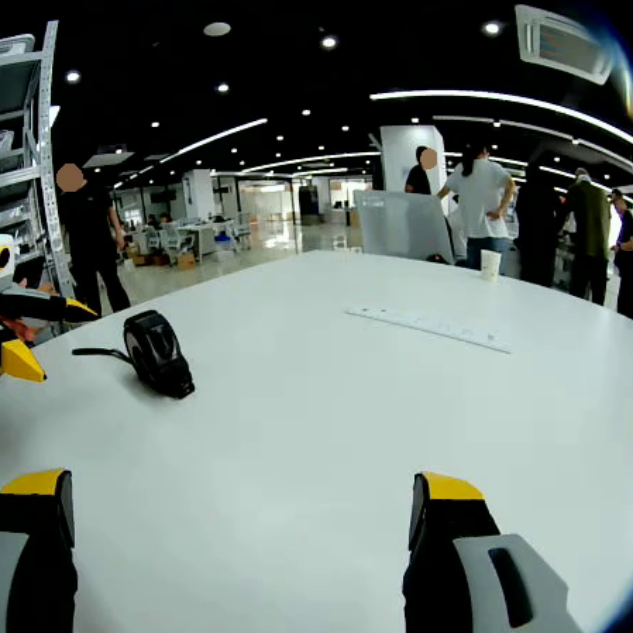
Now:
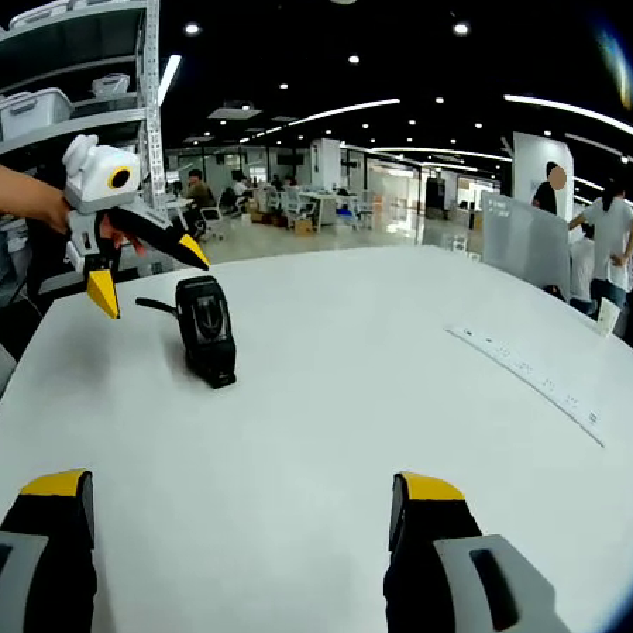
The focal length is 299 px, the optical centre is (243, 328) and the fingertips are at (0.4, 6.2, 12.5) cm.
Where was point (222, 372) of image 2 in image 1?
[183, 384]
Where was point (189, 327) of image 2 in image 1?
[147, 354]
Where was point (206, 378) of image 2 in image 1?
[168, 393]
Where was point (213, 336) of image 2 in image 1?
[168, 356]
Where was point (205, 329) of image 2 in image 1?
[162, 351]
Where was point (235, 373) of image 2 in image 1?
[193, 383]
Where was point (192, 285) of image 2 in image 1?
[141, 319]
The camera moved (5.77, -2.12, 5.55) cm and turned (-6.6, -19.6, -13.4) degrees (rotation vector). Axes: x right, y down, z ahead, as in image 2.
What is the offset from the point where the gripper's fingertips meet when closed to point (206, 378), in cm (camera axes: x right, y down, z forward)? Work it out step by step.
Same point in image 1: (168, 393)
Lens distortion: small
Corrected for the turn = (168, 393) rotated by (6.6, 19.6, 13.4) degrees = (263, 350)
Shift in x = 263 - 206 = 57 px
Pixels from centre = 263 - 243 = 20 px
Depth = (focal length * move right - pixels from centre * move ahead) / shift = (299 * 5.77 - 20 * 5.55) / 57 = (1725.23 - 111) / 57 = 1614.23 / 57 = 28.3 cm
Right of the camera = (x - centre x) * depth / focal length = (206 - 243) * 28.3 / 299 = -3.5 cm
Down from the camera = (y - centre y) * depth / focal length = (378 - 328) * 28.3 / 299 = 4.7 cm
From the fingertips = (right, down, depth) - fingertips = (-3.5, 4.7, 28.3) - (0.4, 6.2, 12.5) = (-3.9, -1.5, 15.8) cm
Is that point where the fingertips would close? no
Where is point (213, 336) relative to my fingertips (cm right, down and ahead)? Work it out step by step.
Same point in image 1: (168, 356)
Lens distortion: small
Corrected for the turn = (168, 356) rotated by (6.6, 19.6, 13.4) degrees = (271, 315)
Shift in x = 271 - 213 = 58 px
Pixels from centre = 271 - 243 = 28 px
Depth = (focal length * move right - pixels from centre * move ahead) / shift = (299 * 5.77 - 28 * 5.55) / 58 = (1725.23 - 155.4) / 58 = 1569.83 / 58 = 27.1 cm
Right of the camera = (x - centre x) * depth / focal length = (213 - 243) * 27.1 / 299 = -2.7 cm
Down from the camera = (y - centre y) * depth / focal length = (336 - 328) * 27.1 / 299 = 0.7 cm
From the fingertips = (right, down, depth) - fingertips = (-2.7, 0.7, 27.1) - (0.4, 6.2, 12.5) = (-3.1, -5.5, 14.6) cm
Is that point where the fingertips would close? no
